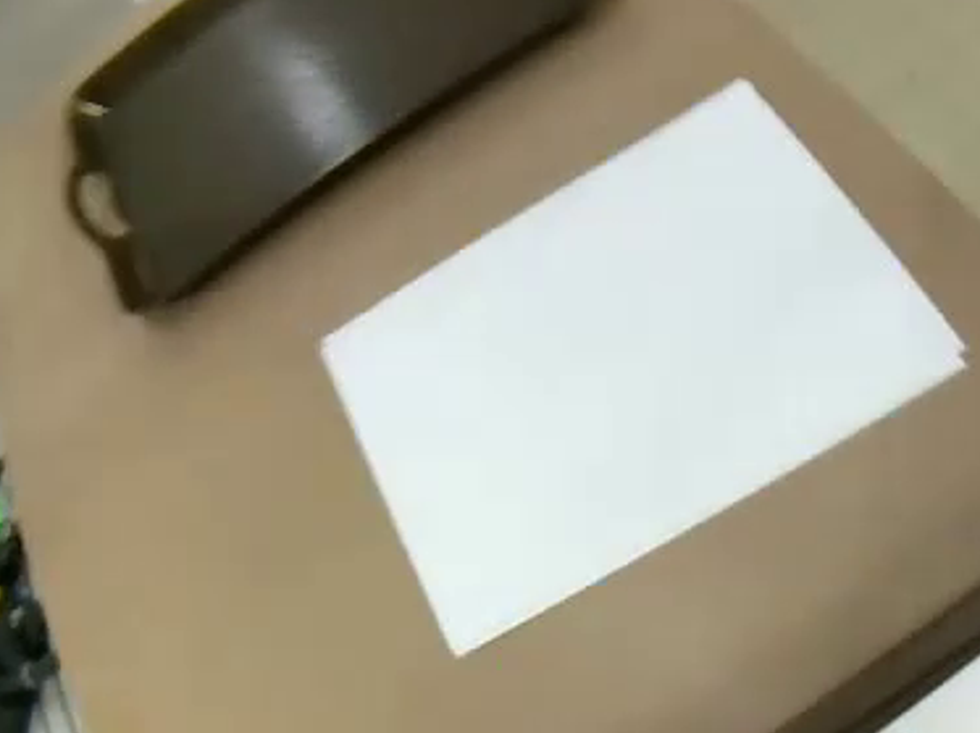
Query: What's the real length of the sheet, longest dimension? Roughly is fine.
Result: The actual length of the sheet is close to 30 centimetres.
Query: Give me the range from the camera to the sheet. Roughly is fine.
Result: Relative to the camera, the sheet sits at a depth of 50 centimetres.
